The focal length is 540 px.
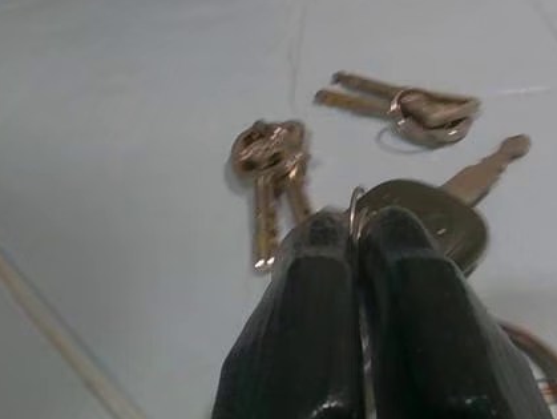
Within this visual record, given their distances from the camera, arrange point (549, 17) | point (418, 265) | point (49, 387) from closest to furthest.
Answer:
point (418, 265) → point (49, 387) → point (549, 17)

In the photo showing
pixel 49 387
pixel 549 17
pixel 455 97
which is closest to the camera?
pixel 49 387

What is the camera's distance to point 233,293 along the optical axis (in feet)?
0.426

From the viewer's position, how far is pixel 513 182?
0.471ft

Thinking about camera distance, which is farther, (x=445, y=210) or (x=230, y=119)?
(x=230, y=119)

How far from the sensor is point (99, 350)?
0.407 feet

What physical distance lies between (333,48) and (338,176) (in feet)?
0.278

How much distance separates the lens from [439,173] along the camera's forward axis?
0.494ft

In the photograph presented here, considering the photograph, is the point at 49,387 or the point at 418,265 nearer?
the point at 418,265

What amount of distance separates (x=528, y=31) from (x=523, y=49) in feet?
0.058

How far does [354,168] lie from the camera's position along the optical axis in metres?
0.157

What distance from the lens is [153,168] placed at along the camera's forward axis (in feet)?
0.563

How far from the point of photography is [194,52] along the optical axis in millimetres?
232

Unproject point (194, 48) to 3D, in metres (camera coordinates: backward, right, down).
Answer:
(-0.236, -0.036, -0.070)

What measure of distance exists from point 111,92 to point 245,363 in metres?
0.171

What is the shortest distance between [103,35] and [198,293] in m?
0.177

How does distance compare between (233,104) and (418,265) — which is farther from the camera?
(233,104)

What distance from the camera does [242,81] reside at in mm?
207

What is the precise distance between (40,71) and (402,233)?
0.203m

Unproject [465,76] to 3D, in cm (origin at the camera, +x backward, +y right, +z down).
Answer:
(-18.8, 6.7, -4.8)

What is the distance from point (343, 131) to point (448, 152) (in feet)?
0.112

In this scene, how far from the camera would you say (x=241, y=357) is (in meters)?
0.070

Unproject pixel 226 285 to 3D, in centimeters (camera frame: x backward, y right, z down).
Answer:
(-13.2, -1.2, 1.8)
